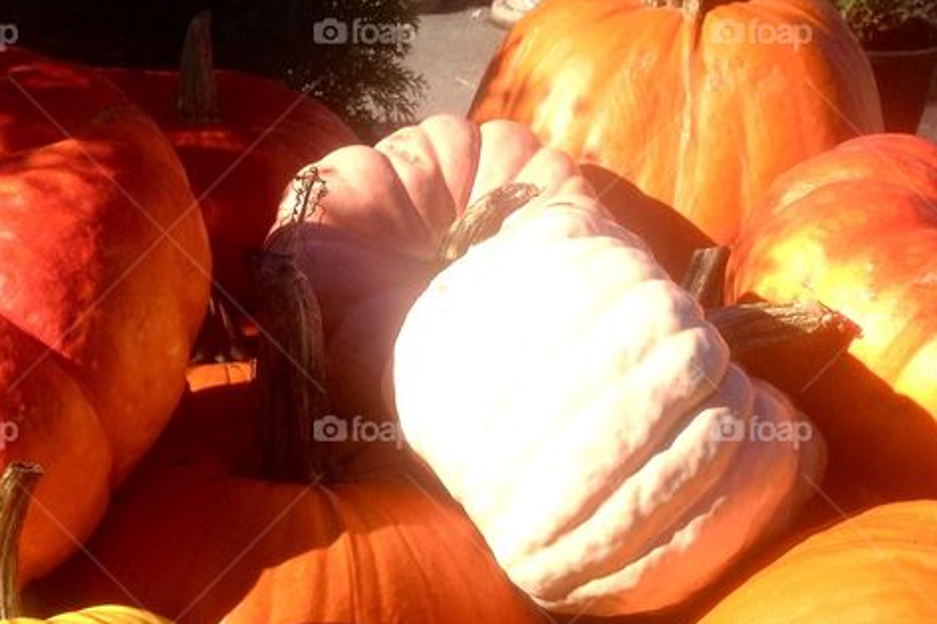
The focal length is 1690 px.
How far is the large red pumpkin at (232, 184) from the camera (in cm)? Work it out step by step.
Edges: (155, 69), (247, 351)
True span ≈ 16.0 cm
Apparent span = √((247 - 155)² + (351 - 69)²) = 297 px
Depth = focal length · true span / apparent span = 1690 · 16.0 / 297 = 91.0 cm
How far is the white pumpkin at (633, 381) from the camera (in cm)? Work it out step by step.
Edges: (441, 270), (723, 573)
True span ≈ 16.5 cm
Apparent span = √((723 - 441)² + (573 - 270)²) = 414 px
Depth = focal length · true span / apparent span = 1690 · 16.5 / 414 = 67.4 cm
